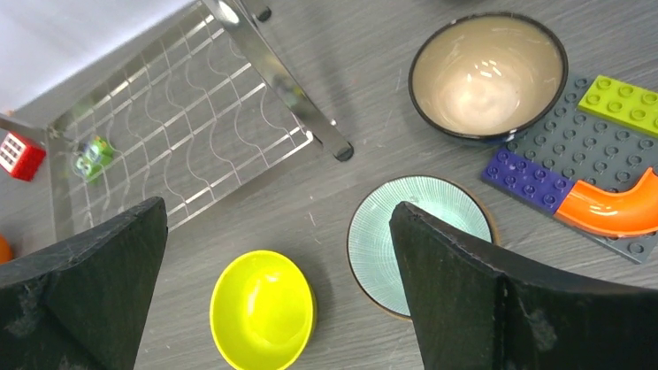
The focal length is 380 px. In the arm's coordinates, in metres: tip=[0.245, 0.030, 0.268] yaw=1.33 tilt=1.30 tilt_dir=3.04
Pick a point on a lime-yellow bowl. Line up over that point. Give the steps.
Lime-yellow bowl: at (261, 308)
Where the gripper would land: (403, 274)
Error right in the image: about -0.150 m
Error up in the image: about -0.028 m
Image right, in the arm's axes = (cos(yaw), sin(yaw)) = (cos(1.33), sin(1.33)) = (0.238, 0.971)
Image up, in the arm's axes = (-sin(yaw), cos(yaw)) = (-0.971, 0.238)
Move = error right * image right + error up * image up = -0.150 * (0.238, 0.971) + (-0.028) * (-0.971, 0.238) = (-0.009, -0.152) m
Target = tip + move = (0.245, 0.030) + (-0.009, -0.152) = (0.236, -0.122) m
Length of the move = sqrt((-0.009)^2 + (-0.152)^2) = 0.152 m
Lined up to begin with (within 0.02 m)? 0.152 >= 0.02, so no
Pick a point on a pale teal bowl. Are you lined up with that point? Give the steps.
Pale teal bowl: at (379, 242)
Where the gripper would land: (403, 274)
Error right in the image: about -0.011 m
Error up in the image: about 0.024 m
Image right, in the arm's axes = (cos(yaw), sin(yaw)) = (cos(1.33), sin(1.33)) = (0.238, 0.971)
Image up, in the arm's axes = (-sin(yaw), cos(yaw)) = (-0.971, 0.238)
Move = error right * image right + error up * image up = -0.011 * (0.238, 0.971) + 0.024 * (-0.971, 0.238) = (-0.026, -0.005) m
Target = tip + move = (0.245, 0.030) + (-0.026, -0.005) = (0.219, 0.025) m
Length of the move = sqrt((-0.026)^2 + (-0.005)^2) = 0.026 m
Lined up (within 0.02 m)? 0.026 >= 0.02, so no
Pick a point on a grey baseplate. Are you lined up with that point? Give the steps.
Grey baseplate: at (552, 144)
Where the gripper would land: (403, 274)
Error right in the image: about 0.144 m
Error up in the image: about 0.100 m
Image right, in the arm's axes = (cos(yaw), sin(yaw)) = (cos(1.33), sin(1.33)) = (0.238, 0.971)
Image up, in the arm's axes = (-sin(yaw), cos(yaw)) = (-0.971, 0.238)
Move = error right * image right + error up * image up = 0.144 * (0.238, 0.971) + 0.100 * (-0.971, 0.238) = (-0.063, 0.164) m
Target = tip + move = (0.245, 0.030) + (-0.063, 0.164) = (0.182, 0.194) m
Length of the move = sqrt((-0.063)^2 + 0.164^2) = 0.176 m
Lined up (within 0.02 m)? 0.176 >= 0.02, so no
